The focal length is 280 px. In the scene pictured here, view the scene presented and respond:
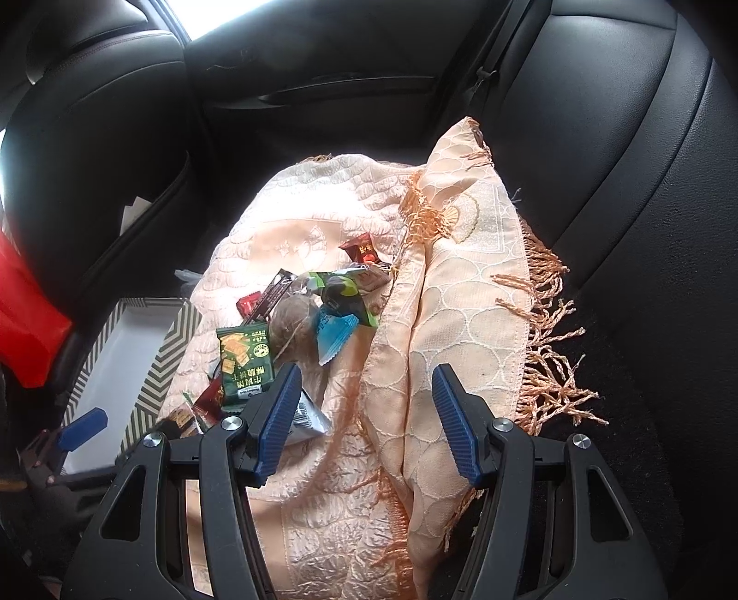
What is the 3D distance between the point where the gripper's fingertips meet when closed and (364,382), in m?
0.069

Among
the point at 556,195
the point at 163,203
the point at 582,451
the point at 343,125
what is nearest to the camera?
the point at 582,451

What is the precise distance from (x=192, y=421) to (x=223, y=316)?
0.133 metres

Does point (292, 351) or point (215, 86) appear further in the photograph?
point (215, 86)

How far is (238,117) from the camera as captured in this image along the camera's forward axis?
544mm

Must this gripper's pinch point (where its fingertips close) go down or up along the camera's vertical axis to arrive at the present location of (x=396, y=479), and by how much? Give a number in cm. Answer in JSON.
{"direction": "down", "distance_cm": 7.8}

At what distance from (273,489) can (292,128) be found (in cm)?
68.8

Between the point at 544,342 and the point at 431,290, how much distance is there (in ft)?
0.303

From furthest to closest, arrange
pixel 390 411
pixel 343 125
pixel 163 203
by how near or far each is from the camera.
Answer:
1. pixel 343 125
2. pixel 163 203
3. pixel 390 411

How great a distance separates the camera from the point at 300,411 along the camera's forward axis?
195 mm

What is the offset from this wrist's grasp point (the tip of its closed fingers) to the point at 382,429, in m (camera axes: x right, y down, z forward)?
(0.010, 0.047, 0.042)

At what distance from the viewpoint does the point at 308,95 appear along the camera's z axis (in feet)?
1.644

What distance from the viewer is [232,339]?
241 millimetres

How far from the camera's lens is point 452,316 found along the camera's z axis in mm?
166

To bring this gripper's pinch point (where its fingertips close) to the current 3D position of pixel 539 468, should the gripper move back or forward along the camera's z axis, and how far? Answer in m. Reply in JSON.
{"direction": "back", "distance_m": 0.067}

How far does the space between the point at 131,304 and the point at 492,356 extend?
0.509 meters

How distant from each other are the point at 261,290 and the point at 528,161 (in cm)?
37.7

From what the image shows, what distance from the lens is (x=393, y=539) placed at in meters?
0.148

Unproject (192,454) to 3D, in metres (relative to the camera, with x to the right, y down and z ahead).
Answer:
(-0.052, 0.046, 0.065)

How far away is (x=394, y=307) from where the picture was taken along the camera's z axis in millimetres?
209

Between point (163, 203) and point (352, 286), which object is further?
point (163, 203)

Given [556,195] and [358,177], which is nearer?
[556,195]

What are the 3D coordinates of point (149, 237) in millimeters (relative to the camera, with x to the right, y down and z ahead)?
(-440, -129, 443)

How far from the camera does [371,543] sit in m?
0.148

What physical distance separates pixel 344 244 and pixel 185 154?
506 millimetres

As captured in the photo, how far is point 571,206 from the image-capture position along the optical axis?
201mm

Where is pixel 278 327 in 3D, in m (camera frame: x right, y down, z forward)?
(-0.075, 0.022, 0.237)
